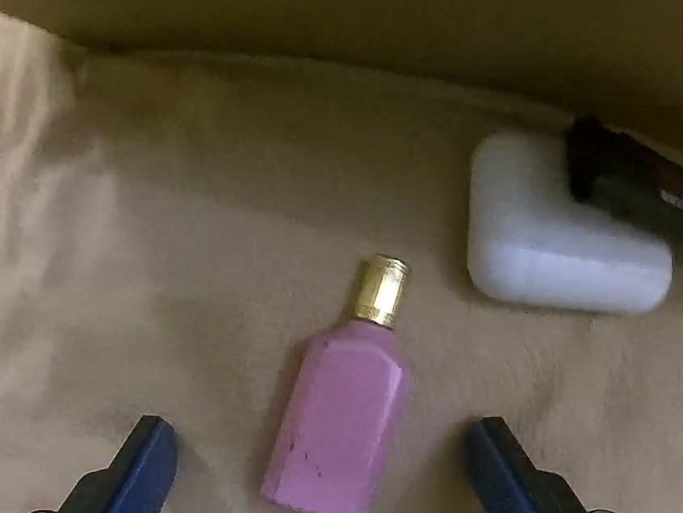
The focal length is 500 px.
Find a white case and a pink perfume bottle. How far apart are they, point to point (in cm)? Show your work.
White case: pixel (556, 246), depth ≈ 9.7 cm
Pink perfume bottle: pixel (342, 416), depth ≈ 10.4 cm
Gap across the image ≈ 5.8 cm
Depth gap = 10.4 − 9.7 = 0.7 cm
Total distance = √(gap across the image² + depth gap²) = √(5.8² + 0.7²) = 5.8 cm
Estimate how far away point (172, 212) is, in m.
0.126
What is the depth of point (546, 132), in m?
0.115
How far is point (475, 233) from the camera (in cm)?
10.4
